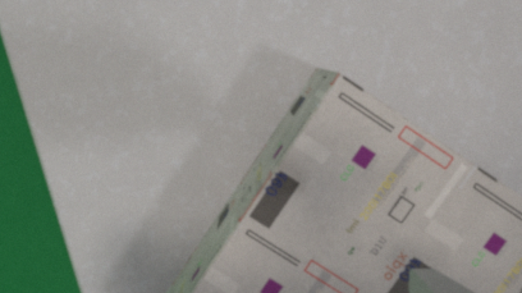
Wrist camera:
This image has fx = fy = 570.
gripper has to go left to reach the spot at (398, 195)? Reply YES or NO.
NO

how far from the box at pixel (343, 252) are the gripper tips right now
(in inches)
3.1 in

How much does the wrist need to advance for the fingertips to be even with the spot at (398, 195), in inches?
2.5 in

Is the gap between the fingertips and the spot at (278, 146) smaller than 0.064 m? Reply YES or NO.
NO

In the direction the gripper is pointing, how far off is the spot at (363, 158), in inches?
2.5 in

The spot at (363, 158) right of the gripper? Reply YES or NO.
YES

